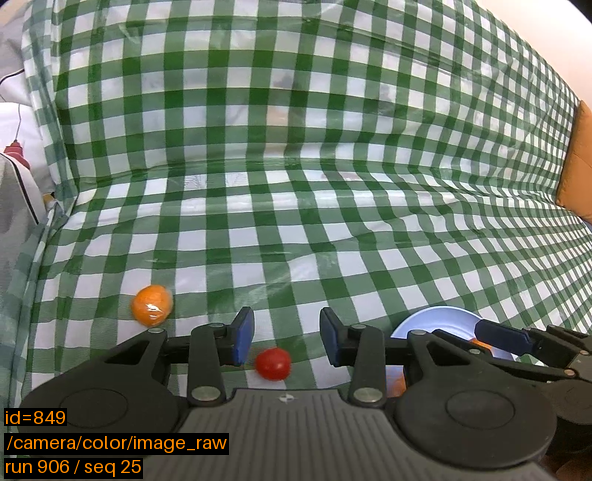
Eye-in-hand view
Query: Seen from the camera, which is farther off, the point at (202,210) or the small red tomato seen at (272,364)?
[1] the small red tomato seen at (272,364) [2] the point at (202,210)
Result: [2] the point at (202,210)
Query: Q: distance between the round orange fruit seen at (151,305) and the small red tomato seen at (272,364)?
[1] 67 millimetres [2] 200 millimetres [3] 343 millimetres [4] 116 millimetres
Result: [4] 116 millimetres
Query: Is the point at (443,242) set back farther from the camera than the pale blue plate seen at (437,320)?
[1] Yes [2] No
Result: [1] Yes
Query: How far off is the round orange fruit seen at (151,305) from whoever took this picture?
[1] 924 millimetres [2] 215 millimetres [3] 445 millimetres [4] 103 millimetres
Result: [2] 215 millimetres
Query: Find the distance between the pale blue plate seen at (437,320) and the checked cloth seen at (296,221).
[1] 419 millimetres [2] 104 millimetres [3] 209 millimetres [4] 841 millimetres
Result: [3] 209 millimetres
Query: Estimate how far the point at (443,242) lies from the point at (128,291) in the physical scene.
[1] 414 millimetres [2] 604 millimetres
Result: [1] 414 millimetres
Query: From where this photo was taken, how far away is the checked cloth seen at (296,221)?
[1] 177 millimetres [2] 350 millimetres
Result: [2] 350 millimetres
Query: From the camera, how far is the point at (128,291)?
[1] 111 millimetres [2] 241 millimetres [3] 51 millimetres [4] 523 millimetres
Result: [2] 241 millimetres
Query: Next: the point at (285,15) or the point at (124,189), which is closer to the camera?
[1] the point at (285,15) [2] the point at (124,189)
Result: [1] the point at (285,15)
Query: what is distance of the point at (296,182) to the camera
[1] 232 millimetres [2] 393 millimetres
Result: [2] 393 millimetres
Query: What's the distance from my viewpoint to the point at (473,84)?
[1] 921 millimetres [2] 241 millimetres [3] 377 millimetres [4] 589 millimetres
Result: [3] 377 millimetres
